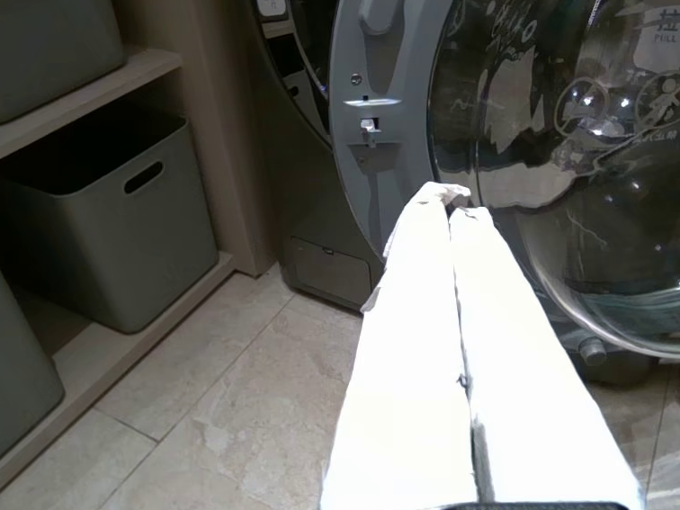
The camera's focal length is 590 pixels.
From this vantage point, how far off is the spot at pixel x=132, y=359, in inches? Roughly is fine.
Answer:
Roughly 42 in from the viewpoint.
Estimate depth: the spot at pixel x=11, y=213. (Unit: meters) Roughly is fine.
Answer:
Close to 1.02 m.
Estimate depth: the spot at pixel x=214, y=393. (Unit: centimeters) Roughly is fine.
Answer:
About 101 cm from the camera.
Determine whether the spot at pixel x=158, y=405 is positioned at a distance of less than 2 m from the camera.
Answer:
yes
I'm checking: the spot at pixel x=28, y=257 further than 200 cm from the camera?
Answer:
no
